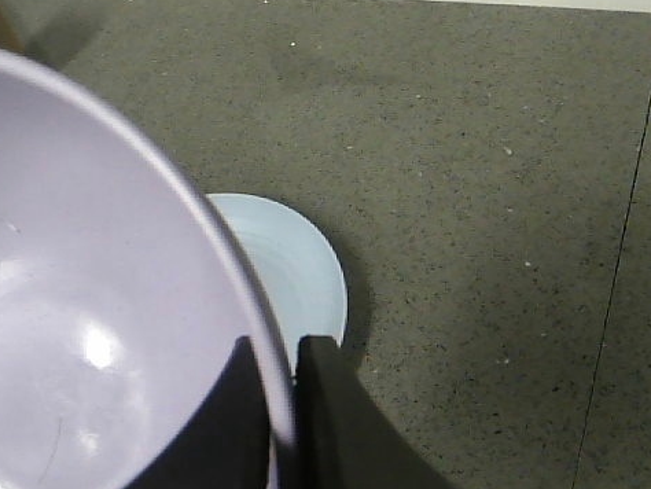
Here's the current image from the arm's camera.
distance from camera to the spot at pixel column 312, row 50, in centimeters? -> 68.8
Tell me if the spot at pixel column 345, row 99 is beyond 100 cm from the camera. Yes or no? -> no
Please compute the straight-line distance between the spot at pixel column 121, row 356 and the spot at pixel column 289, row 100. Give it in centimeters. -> 51.6
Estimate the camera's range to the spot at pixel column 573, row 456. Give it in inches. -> 16.0
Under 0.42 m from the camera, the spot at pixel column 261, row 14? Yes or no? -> no
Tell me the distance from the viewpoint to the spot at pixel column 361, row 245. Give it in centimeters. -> 52.5
